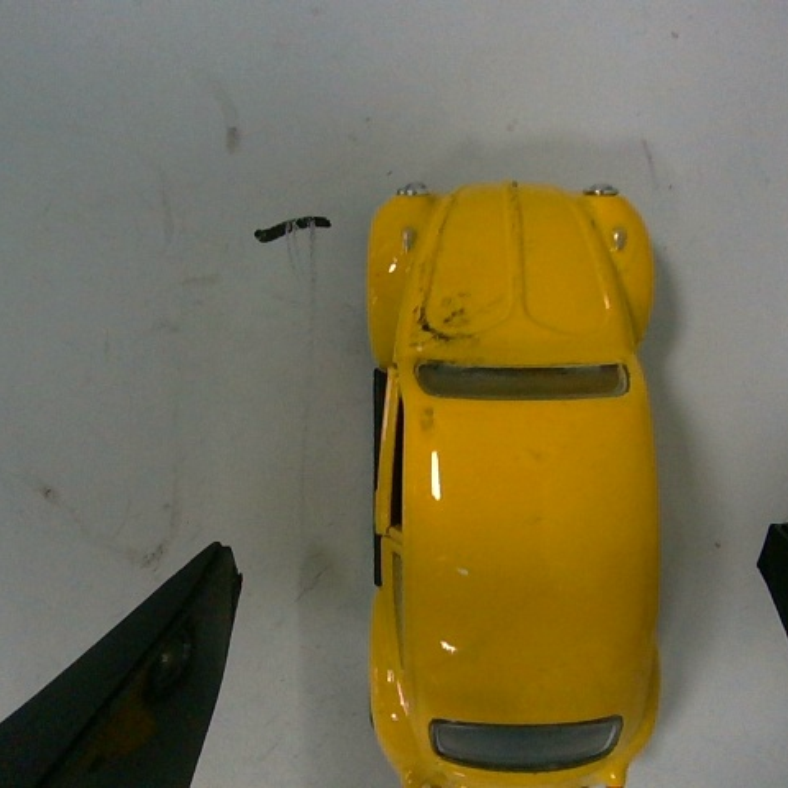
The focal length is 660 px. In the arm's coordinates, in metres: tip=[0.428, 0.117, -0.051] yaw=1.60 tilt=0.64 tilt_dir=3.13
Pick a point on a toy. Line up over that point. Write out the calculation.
Toy: at (514, 657)
Going straight down, the gripper lands at: (470, 548)
Gap right in the image ≈ 0.005 m
Gap up in the image ≈ -0.013 m
Image right, in the arm's axes = (cos(yaw), sin(yaw)) = (cos(1.60), sin(1.60)) = (-0.029, 1.000)
Image up, in the arm's axes = (-sin(yaw), cos(yaw)) = (-1.000, -0.029)
Move = gap right × image right + gap up × image up = 0.005 × (-0.029, 1.000) + (-0.013) × (-1.000, -0.029) = (0.013, 0.005) m
New position = tip + move = (0.428, 0.117) + (0.013, 0.005) = (0.441, 0.122) m
Distance to move = √(0.013² + 0.005²) = 0.014 m
Already lined up (within 0.02 m)? 0.014 < 0.02, so yes
